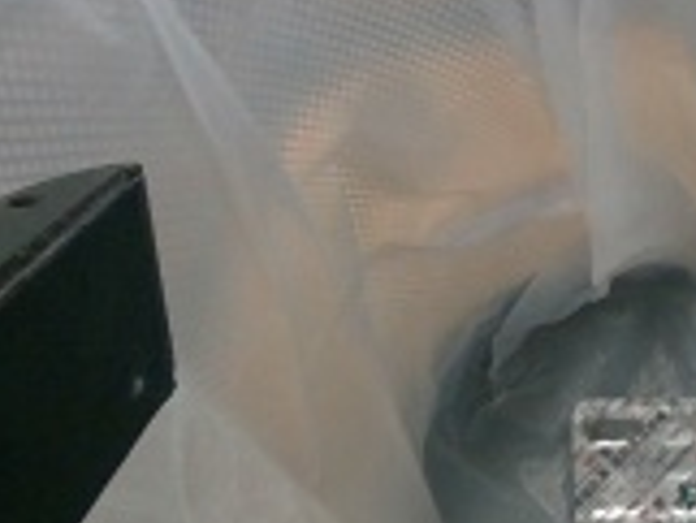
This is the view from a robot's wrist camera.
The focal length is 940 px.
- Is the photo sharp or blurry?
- The photo is rather blurry, with little fine detail.
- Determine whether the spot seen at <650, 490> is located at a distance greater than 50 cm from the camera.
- no
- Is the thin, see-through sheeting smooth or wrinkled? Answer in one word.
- Wrinkled
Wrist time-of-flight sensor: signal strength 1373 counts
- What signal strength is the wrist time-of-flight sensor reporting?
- The sensor is reporting a signal strength of 1373 counts.
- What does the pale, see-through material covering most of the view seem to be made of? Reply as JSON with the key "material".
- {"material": "plastic"}
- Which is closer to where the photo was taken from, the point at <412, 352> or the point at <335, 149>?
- the point at <335, 149>
